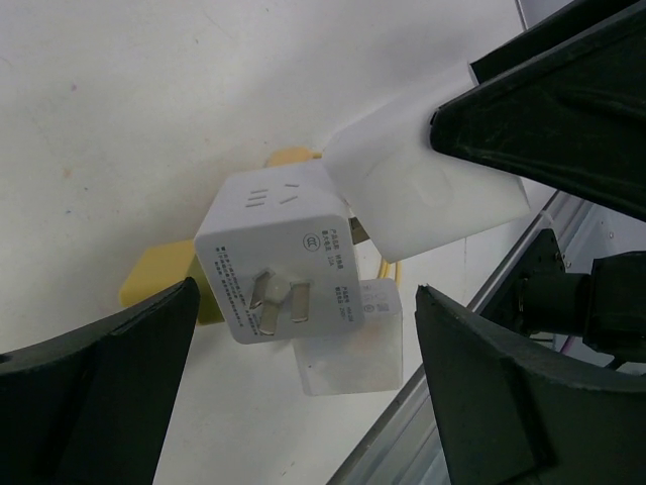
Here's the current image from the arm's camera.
Q1. Would you mind estimating how wide the charger plug near (275, 248) is? No need to be exact. Tell me briefly.
A1. Just about 5 cm.

Q2. Estimate how far from the lens the charger plug near (275, 248) is. No need to be exact. Answer in a sentence.
A2. The charger plug near (275, 248) sits about 14 cm away.

